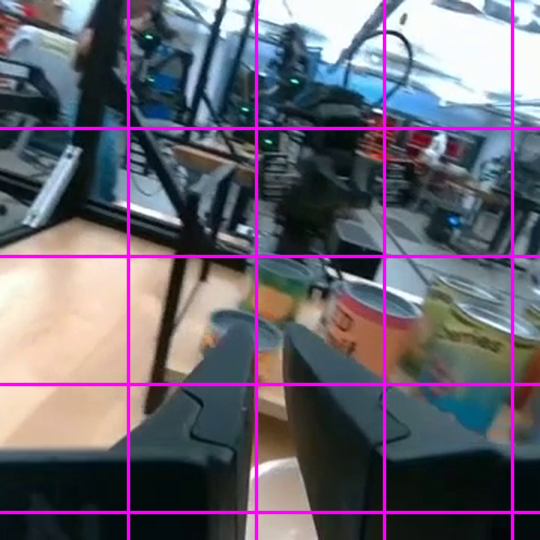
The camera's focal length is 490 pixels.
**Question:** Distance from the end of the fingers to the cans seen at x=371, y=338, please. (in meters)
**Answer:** 0.29 metres

